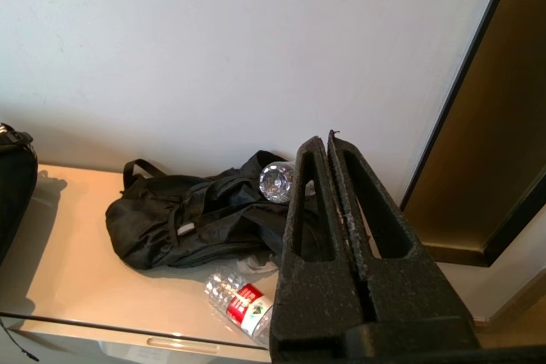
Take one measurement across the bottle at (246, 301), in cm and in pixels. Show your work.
Real size ~ 6.9 cm
Endpoints: (231, 321), (257, 289)
Size in pixels = sqrt((257 - 231)**2 + (321 - 289)**2) = 41 px
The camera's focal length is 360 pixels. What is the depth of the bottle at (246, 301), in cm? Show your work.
Distance from the camera = focal length * real size / size in pixels = 360 * 6.9 / 41 = 60.6 cm
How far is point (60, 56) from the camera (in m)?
0.660
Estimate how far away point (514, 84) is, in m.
0.614
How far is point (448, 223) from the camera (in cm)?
94.7
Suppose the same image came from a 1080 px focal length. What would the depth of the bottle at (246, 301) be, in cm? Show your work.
Distance from the camera = focal length * real size / size in pixels = 1080 * 6.9 / 41 = 181.8 cm
